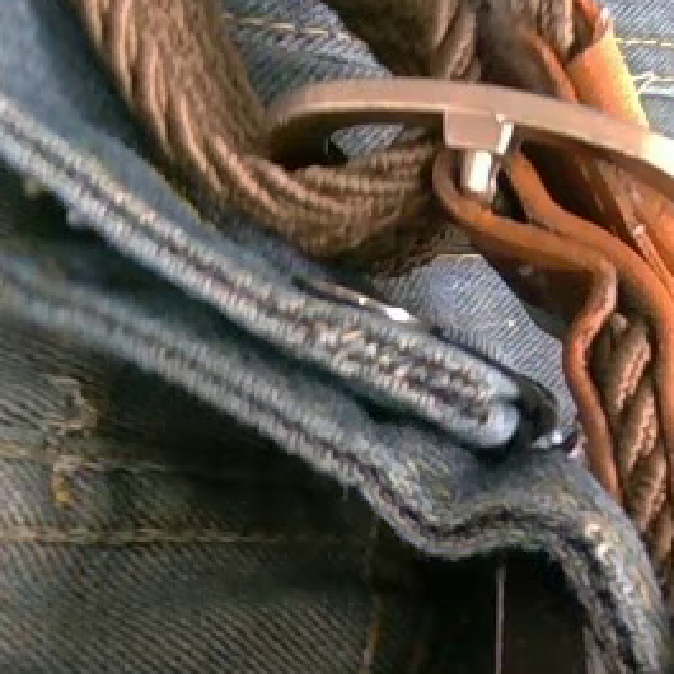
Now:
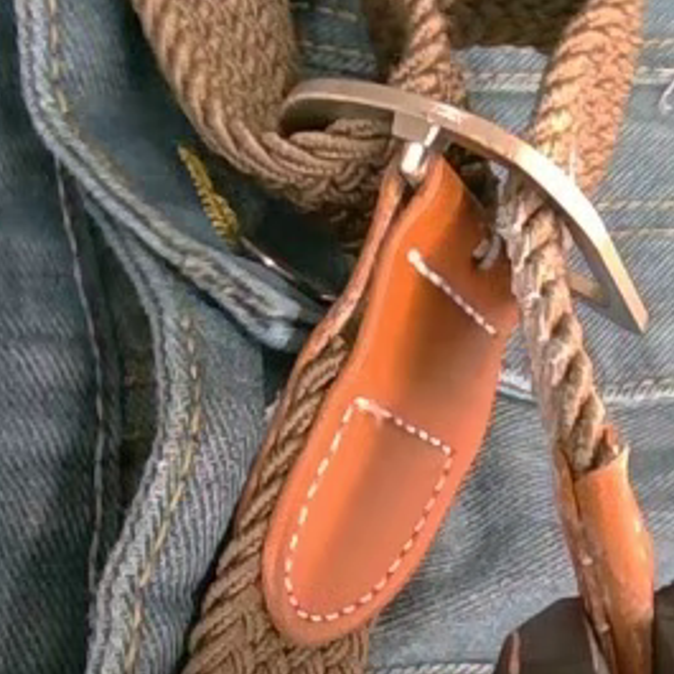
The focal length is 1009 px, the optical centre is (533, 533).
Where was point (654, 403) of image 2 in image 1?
hidden
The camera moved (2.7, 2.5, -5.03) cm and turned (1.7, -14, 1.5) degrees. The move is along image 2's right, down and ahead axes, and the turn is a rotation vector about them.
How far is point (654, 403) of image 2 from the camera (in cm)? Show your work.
Match in image 1: hidden, so can't triangulate
Depth ≈ 19.4 cm
